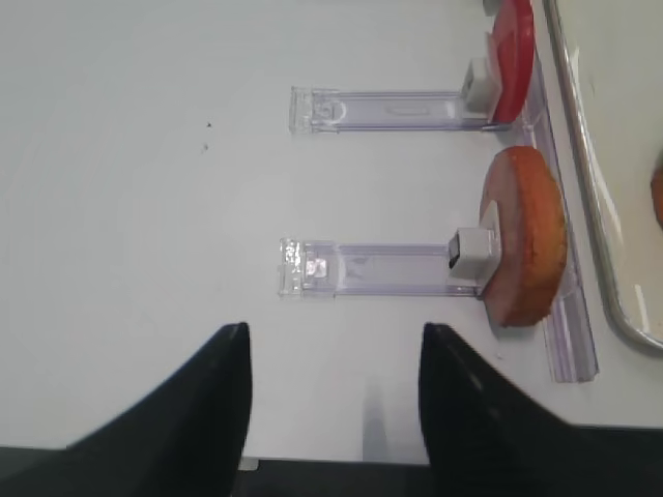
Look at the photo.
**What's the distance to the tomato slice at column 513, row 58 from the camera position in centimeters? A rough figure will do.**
32 centimeters

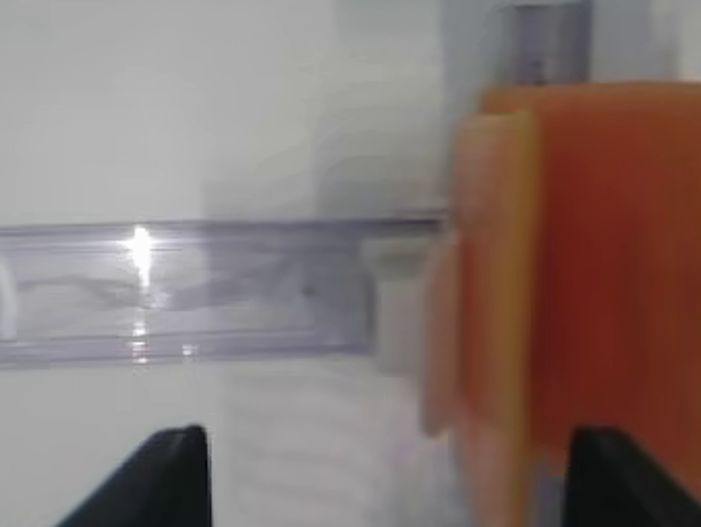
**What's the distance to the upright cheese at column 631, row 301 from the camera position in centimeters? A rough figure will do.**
19 centimeters

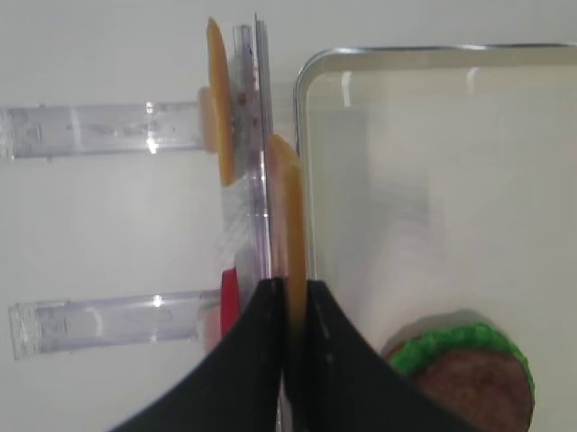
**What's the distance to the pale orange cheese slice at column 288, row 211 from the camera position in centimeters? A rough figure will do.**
10 centimeters

